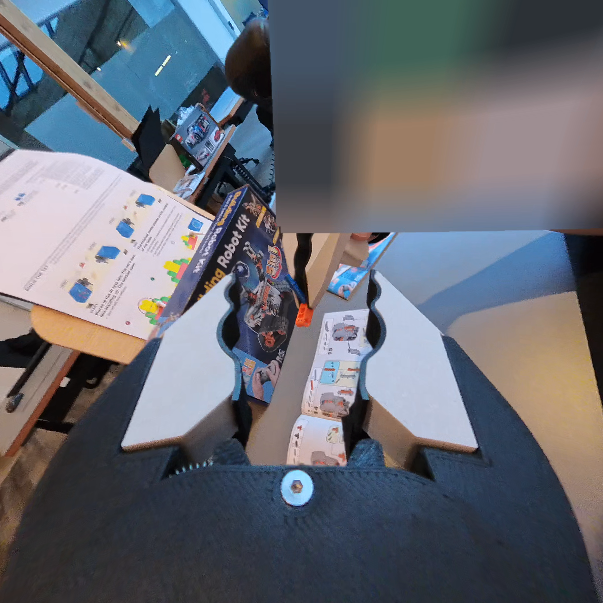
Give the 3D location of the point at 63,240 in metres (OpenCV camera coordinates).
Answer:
(-0.364, -0.093, 0.421)

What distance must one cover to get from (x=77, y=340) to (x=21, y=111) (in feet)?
14.767

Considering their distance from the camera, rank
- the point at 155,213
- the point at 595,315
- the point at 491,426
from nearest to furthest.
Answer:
the point at 491,426 → the point at 595,315 → the point at 155,213

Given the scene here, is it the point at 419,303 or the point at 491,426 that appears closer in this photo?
the point at 491,426

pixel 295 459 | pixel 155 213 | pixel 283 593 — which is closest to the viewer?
pixel 283 593

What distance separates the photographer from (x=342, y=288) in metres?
0.521

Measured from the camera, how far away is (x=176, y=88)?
14.963 ft

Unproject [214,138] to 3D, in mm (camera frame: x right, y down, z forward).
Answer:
(-659, -1246, 2076)

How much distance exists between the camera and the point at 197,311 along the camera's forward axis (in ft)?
0.342

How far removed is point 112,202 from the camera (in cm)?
47.9

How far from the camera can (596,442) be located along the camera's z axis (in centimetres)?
24.3

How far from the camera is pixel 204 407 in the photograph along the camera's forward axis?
0.069 metres

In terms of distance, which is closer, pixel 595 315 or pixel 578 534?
pixel 578 534

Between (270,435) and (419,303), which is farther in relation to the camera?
(270,435)

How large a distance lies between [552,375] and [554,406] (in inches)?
1.25

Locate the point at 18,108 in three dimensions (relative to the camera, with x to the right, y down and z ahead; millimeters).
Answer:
(-3172, -2174, 3085)

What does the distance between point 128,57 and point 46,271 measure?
218.44 inches

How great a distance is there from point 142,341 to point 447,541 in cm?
47.7

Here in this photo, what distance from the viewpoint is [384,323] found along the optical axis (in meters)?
0.096

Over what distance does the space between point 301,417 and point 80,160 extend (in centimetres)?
58.8

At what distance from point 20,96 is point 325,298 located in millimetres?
4716

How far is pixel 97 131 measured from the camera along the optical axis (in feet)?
11.653

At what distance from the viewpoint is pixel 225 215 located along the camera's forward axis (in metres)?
0.454
